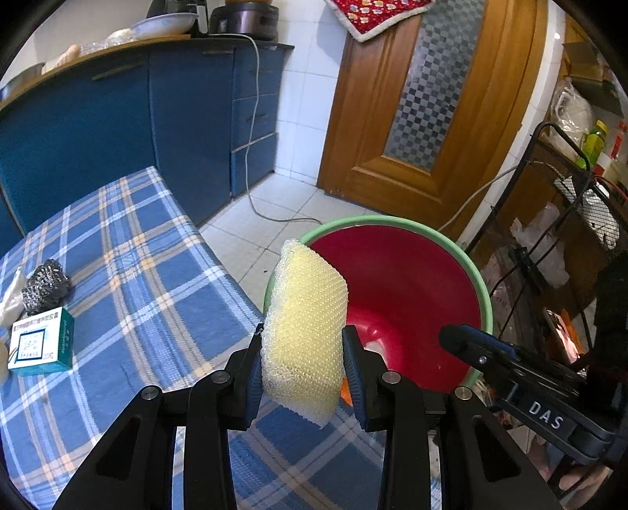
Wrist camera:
Comparing point column 218, row 347 and point column 472, row 128, the smaller distance from the camera belongs to point column 218, row 347.
From the viewpoint of this photo, point column 497, row 354 is 0.098 metres away.
distance from the wooden door at column 412, row 130 to point column 497, row 354 is roughly 1.113 metres
Point column 253, row 120 lies at a distance from point column 472, row 128 of about 1.010 metres.
In the depth comparison of point column 508, row 277 and point column 253, row 120, the closer one is point column 508, row 277.
The image puts the wooden door at column 412, row 130 at a depth of 0.900 metres.
The distance from the camera to point column 119, row 282 is 0.165 metres.
Point column 119, row 282 and point column 508, row 277 sit about 0.630 metres from each other.
